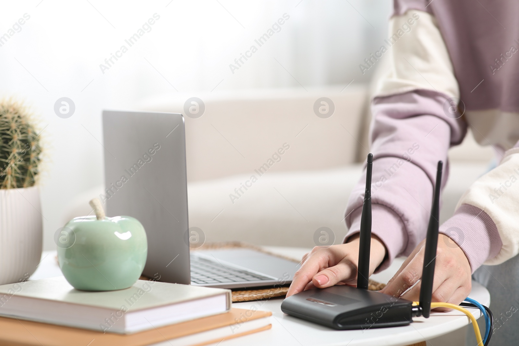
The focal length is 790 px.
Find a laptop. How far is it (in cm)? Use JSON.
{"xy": [166, 205], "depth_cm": 104.7}
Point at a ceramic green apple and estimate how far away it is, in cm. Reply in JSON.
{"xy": [103, 251], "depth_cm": 91.4}
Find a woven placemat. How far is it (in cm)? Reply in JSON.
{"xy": [263, 291], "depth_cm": 106.6}
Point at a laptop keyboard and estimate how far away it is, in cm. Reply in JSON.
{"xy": [219, 272], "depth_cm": 116.1}
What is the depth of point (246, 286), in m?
1.08
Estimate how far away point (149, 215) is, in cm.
109.7
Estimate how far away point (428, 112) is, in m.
1.27
